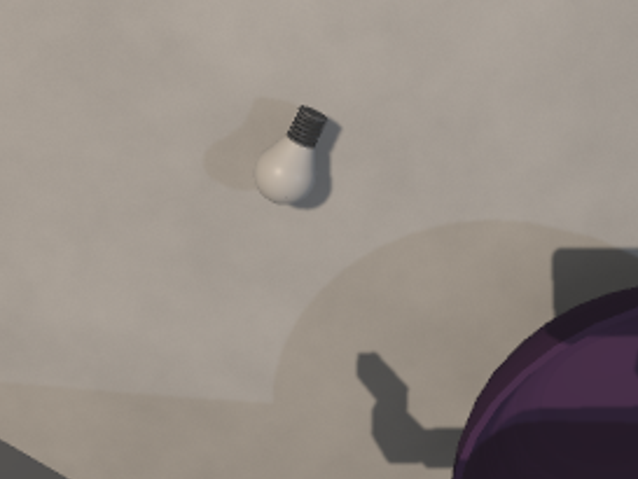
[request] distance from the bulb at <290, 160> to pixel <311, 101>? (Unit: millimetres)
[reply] ~28 millimeters
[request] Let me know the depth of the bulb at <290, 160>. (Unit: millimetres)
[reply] ~249 millimeters
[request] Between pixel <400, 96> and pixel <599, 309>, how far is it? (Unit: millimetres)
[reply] ~105 millimeters
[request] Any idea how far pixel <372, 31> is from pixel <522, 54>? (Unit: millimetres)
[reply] ~57 millimeters
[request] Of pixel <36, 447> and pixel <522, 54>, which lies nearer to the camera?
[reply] pixel <522, 54>
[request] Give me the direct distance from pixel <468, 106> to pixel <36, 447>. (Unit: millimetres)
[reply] ~252 millimeters
